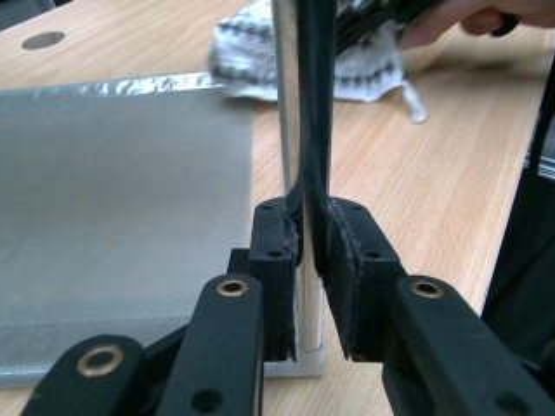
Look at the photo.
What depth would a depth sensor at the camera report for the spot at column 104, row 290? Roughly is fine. 19 cm.
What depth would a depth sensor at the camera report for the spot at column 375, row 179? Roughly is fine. 24 cm.
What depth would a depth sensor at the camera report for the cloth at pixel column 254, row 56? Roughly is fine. 30 cm.
